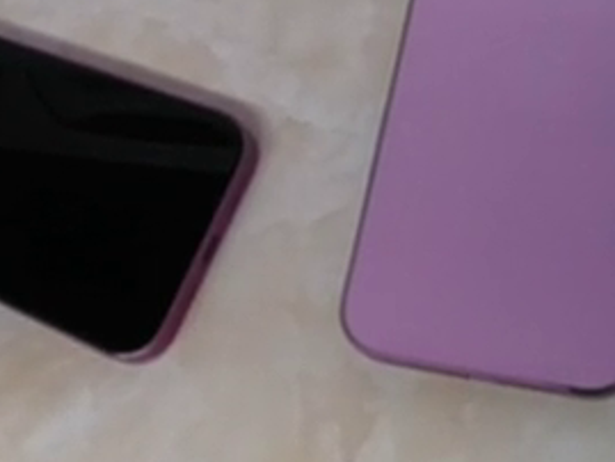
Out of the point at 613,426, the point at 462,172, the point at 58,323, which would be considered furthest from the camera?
the point at 58,323

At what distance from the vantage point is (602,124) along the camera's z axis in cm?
27.0

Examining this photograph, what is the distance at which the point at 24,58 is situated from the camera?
33.1cm

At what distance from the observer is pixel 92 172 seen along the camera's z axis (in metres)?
0.311

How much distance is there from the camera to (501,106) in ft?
0.918

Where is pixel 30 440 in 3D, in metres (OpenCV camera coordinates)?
(-0.072, 0.055, 0.299)

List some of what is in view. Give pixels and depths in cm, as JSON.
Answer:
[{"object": "purple phone", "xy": [531, 106], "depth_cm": 27.7}]

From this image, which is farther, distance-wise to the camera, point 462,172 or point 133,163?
point 133,163

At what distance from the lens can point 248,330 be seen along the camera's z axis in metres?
0.289

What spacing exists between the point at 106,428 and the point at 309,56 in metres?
0.112

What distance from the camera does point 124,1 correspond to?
1.103ft

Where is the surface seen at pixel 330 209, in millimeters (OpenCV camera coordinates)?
(6, -5, 293)

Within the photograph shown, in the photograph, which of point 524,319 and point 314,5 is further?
point 314,5

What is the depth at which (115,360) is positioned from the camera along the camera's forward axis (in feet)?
0.978

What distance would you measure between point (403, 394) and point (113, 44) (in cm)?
13.5

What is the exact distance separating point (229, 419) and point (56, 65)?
0.116 meters

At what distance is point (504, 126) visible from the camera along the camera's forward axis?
27.8cm

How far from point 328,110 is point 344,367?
6.8 cm
